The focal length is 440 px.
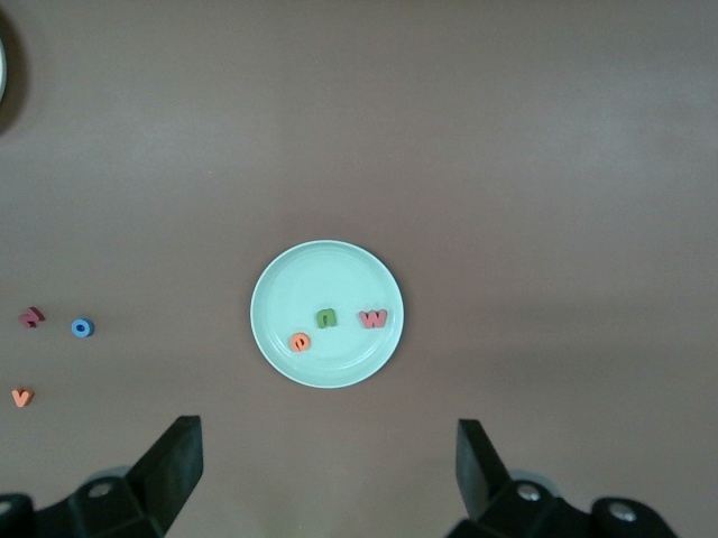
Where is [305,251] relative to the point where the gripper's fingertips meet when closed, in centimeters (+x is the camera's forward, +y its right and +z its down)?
(39.5, -6.1, -8.4)

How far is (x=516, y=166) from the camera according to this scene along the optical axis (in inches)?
21.72

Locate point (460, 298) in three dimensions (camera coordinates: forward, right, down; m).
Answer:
(0.579, 0.132, 0.037)

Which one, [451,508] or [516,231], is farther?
[451,508]

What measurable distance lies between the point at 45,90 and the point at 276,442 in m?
0.553

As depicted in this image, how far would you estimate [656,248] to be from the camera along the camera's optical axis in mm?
566

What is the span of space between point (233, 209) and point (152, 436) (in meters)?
0.349

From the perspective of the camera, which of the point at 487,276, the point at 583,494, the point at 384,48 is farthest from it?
the point at 583,494

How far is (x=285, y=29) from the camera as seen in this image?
1.734ft

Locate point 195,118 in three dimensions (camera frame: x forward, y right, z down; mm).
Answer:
(546, -210, -193)

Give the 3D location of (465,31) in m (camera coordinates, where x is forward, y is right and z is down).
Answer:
(0.527, 0.126, -0.293)

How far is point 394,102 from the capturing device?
541 mm

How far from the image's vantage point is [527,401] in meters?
0.601

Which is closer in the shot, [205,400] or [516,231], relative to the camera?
[516,231]

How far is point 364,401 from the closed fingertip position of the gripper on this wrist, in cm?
45.7

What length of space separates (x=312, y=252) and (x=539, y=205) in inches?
11.78

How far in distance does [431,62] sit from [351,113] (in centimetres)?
11.6

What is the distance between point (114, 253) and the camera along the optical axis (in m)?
0.575

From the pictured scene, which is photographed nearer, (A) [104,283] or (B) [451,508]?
(A) [104,283]

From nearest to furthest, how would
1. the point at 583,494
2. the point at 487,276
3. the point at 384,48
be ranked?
the point at 384,48 < the point at 487,276 < the point at 583,494

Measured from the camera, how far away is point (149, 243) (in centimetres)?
57.3

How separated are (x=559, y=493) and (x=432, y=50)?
0.631m

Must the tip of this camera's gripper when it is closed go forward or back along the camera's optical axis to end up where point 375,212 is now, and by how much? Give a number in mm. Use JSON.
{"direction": "forward", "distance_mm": 399}

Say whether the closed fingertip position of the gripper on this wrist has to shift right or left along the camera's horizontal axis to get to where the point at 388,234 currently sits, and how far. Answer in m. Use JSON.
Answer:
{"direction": "right", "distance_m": 0.046}

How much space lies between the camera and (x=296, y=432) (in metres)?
0.613

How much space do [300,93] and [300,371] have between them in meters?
0.361

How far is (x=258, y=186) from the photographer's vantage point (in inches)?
22.02
